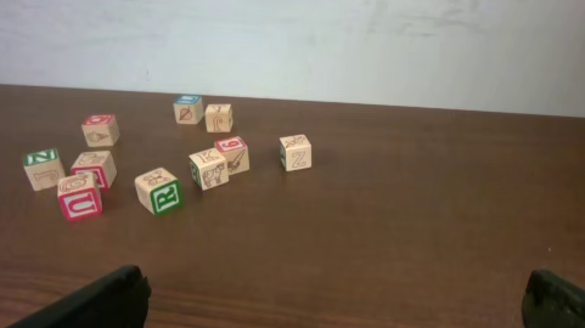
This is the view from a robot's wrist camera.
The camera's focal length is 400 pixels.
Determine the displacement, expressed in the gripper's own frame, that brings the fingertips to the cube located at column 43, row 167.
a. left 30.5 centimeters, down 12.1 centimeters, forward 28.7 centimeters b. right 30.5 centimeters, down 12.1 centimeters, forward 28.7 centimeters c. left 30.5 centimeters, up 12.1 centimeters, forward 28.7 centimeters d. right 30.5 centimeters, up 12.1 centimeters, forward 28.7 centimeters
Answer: a.
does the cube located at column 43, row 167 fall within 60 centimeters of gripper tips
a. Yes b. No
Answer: a.
